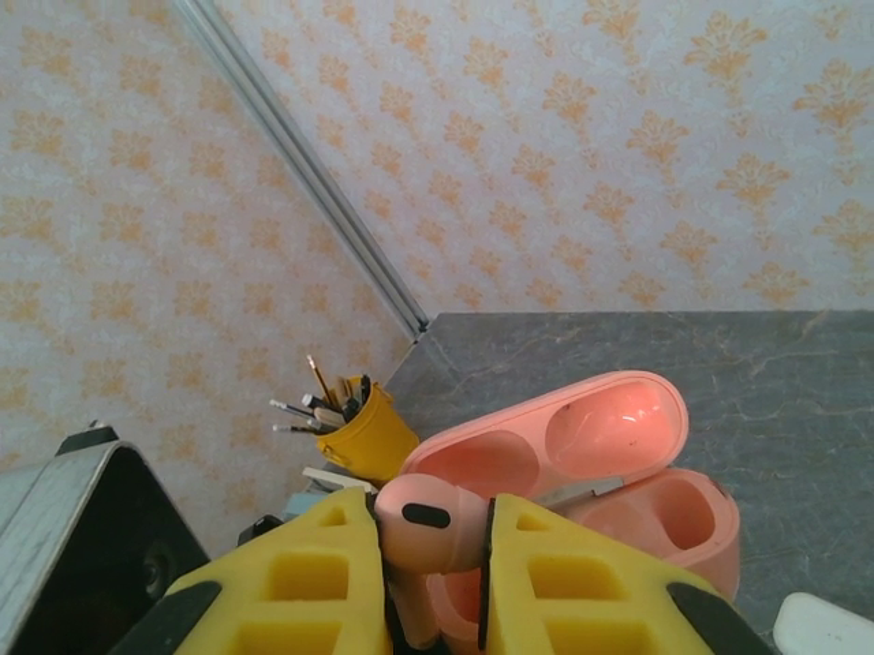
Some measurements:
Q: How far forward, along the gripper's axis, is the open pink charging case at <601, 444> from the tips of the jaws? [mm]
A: Roughly 20 mm.
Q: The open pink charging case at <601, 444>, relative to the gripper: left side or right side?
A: Right, that's it.
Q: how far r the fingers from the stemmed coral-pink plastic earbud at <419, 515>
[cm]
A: 1.5 cm from the fingertips.
